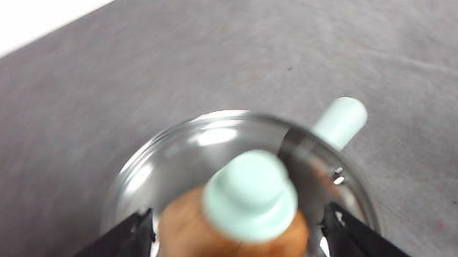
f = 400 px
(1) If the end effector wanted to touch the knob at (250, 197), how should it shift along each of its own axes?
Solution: right: 0.005 m, down: 0.033 m, forward: 0.067 m
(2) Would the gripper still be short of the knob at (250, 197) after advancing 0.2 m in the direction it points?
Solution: no
